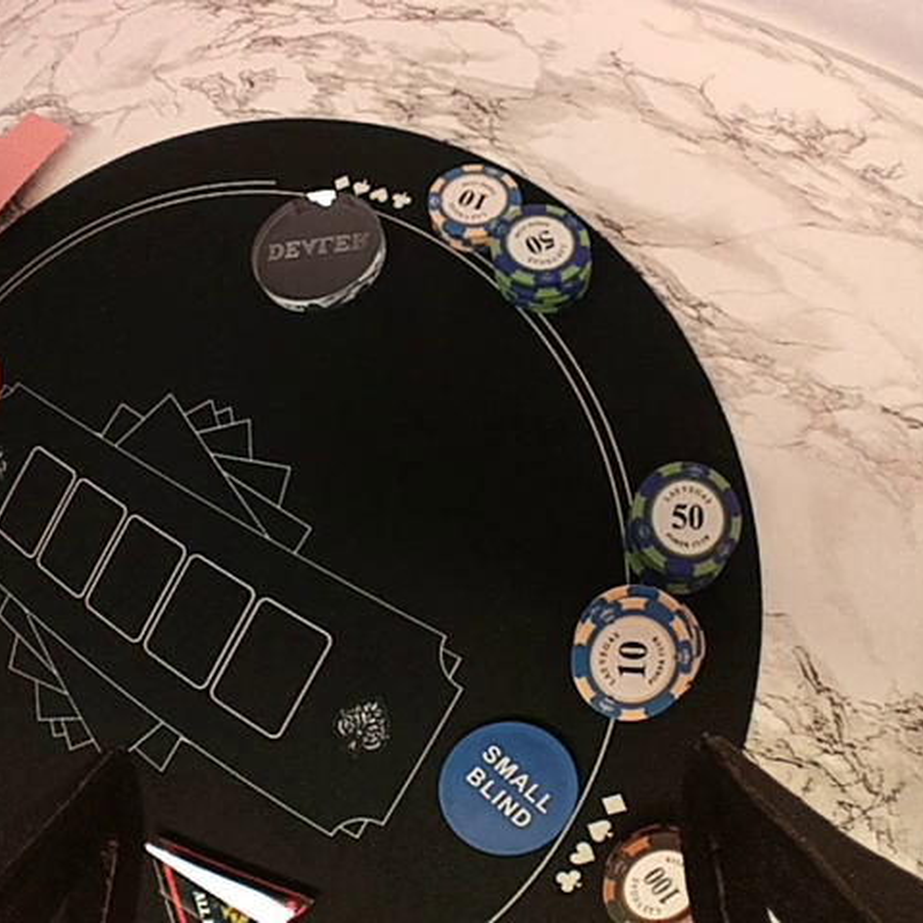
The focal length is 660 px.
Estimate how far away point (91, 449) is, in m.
0.28
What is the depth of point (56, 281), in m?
0.32
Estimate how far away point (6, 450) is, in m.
0.29
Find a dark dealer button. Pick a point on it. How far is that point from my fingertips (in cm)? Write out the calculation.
Where the fingertips would meet: at (414, 793), depth: about 9.4 cm
Dark dealer button: at (318, 252), depth: about 28.0 cm
Forward = object depth - fingertip depth = 28.0 - 9.4 = 18.6 cm
Right of the fingertips: about -4.0 cm
Down from the fingertips: about -14.1 cm
Distance = sqrt(forward^2 + right^2 + down^2) = sqrt(18.6^2 + (-4.0)^2 + (-14.1)^2) = 23.7 cm
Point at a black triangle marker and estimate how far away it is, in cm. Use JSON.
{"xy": [222, 887], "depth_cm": 21.1}
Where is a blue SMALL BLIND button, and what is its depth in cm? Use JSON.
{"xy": [510, 785], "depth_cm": 20.8}
